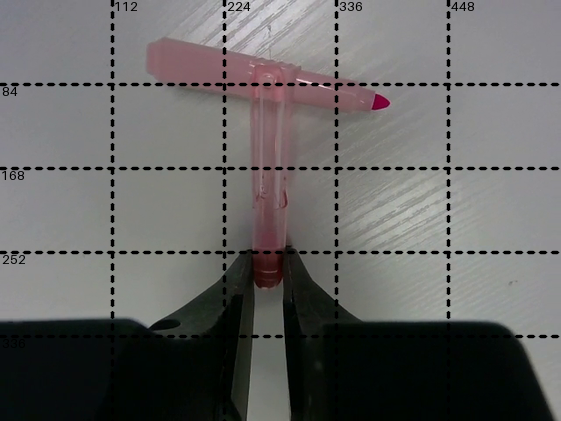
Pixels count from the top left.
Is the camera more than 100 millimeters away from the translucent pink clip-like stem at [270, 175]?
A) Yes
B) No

A

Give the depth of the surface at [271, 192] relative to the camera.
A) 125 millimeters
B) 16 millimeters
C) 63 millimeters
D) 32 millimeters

A

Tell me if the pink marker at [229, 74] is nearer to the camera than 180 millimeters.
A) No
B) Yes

B

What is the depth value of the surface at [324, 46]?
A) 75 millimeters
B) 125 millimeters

B

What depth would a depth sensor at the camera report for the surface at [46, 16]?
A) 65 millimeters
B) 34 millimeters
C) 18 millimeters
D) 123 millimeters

D

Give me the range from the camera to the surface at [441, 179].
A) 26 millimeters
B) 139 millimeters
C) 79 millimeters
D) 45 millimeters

B

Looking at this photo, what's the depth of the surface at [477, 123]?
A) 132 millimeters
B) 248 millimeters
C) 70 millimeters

A

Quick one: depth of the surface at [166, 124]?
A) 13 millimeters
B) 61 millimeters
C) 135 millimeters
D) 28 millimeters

C

